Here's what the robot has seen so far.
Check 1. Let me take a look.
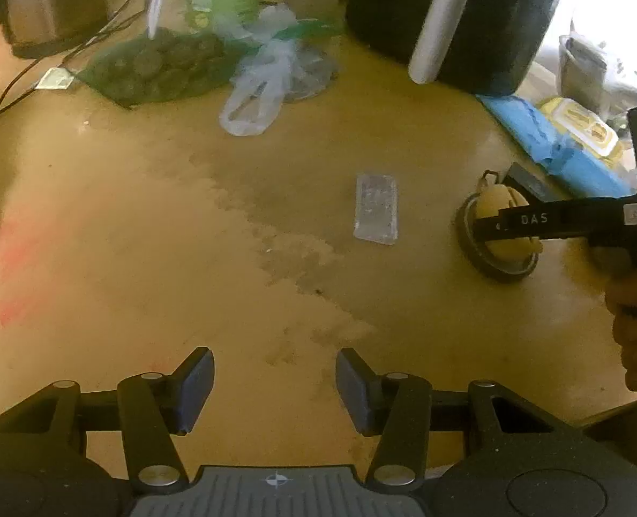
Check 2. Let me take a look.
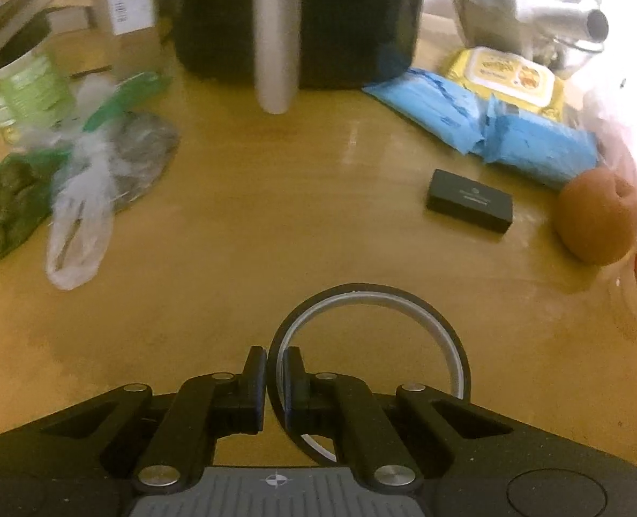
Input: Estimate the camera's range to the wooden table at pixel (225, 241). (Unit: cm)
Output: 27.3 centimeters
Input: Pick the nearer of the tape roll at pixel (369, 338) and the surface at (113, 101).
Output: the tape roll at pixel (369, 338)
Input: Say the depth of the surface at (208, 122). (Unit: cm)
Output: 34.3 centimeters
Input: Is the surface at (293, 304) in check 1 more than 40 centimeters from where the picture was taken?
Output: no
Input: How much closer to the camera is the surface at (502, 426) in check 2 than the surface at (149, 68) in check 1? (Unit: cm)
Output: 25.9 centimeters
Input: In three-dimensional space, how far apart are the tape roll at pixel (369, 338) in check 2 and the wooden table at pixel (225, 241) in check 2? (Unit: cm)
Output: 11.9 centimeters
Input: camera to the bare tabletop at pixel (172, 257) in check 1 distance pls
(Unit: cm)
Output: 27.7 centimeters
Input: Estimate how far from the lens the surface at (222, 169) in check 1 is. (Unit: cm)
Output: 32.6 centimeters
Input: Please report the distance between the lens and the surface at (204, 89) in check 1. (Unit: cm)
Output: 36.6 centimeters
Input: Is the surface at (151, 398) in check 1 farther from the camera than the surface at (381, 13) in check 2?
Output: no
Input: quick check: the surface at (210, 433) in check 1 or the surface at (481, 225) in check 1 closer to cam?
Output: the surface at (210, 433) in check 1
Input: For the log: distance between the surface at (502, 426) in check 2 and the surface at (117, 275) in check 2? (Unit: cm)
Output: 25.5 centimeters
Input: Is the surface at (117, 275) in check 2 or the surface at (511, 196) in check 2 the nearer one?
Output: the surface at (117, 275) in check 2
